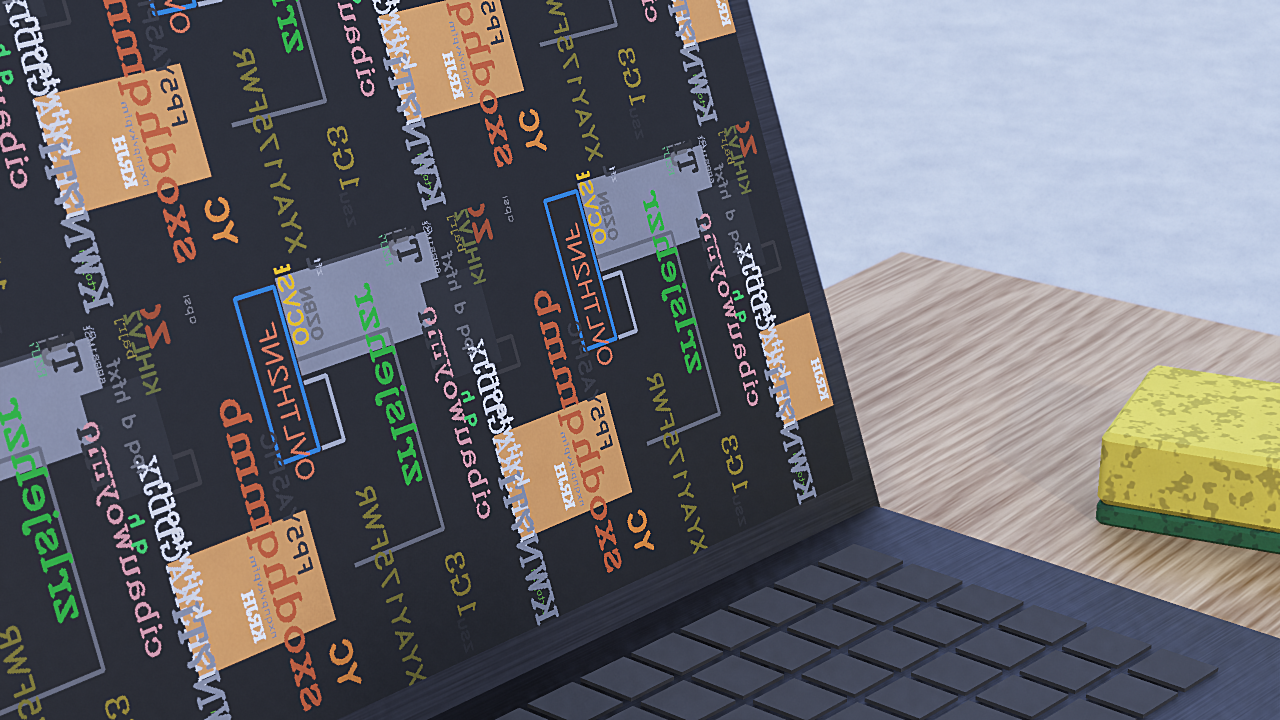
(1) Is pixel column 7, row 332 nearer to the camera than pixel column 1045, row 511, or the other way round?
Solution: Pixel column 7, row 332.
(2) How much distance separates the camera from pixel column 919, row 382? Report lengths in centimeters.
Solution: 98.1 centimeters.
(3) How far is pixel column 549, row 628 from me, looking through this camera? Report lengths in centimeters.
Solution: 75.7 centimeters.
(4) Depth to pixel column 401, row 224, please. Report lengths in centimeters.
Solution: 73.7 centimeters.
